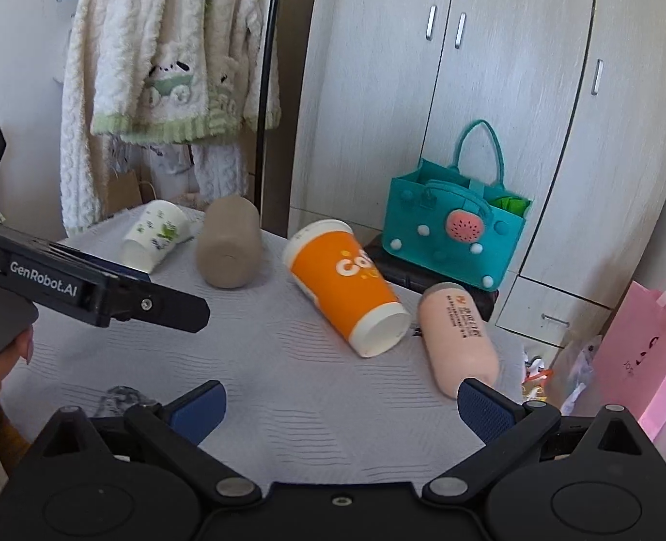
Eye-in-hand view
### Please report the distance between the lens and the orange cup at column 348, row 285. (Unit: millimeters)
333

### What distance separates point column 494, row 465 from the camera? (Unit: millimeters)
59

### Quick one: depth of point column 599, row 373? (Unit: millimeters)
685

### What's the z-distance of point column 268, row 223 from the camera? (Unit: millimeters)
1309

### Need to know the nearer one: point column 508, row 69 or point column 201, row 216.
point column 201, row 216

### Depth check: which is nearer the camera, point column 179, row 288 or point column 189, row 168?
point column 179, row 288

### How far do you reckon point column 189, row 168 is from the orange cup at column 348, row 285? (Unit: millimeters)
1245

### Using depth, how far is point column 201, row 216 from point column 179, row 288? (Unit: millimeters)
169

